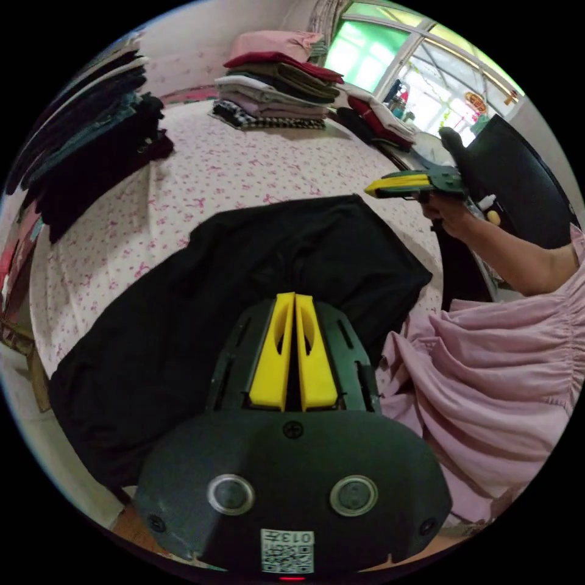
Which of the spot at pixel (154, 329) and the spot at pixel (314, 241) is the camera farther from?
The spot at pixel (314, 241)

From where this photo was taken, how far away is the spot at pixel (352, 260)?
Roughly 30.7 centimeters

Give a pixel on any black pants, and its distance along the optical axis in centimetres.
(244, 274), 24.7 centimeters

